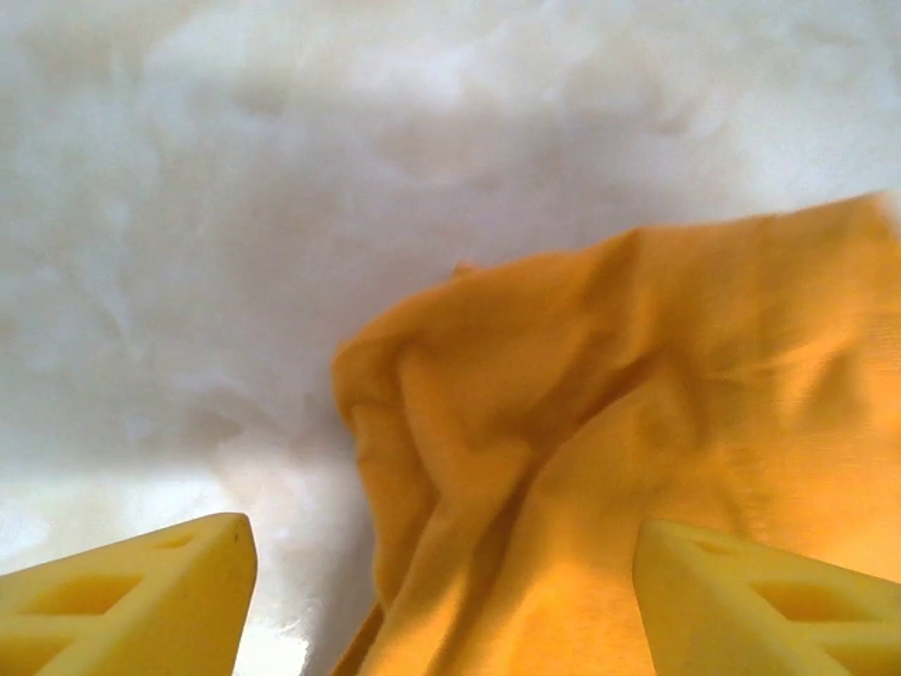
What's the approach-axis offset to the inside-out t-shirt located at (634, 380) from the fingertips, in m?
approximately 0.028 m

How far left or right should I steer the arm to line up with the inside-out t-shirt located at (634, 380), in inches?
right by 1.5 in

